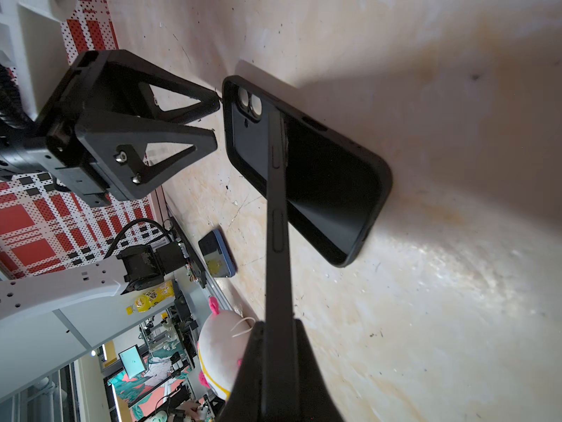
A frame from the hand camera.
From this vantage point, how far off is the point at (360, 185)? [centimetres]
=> ~12.3 cm
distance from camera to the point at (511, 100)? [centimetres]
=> ~7.4 cm
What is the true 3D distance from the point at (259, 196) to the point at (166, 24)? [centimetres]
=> ~22.1 cm
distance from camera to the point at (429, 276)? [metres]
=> ~0.116 m
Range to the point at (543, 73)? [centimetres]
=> ~6.7 cm
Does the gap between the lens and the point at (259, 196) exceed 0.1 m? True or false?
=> true
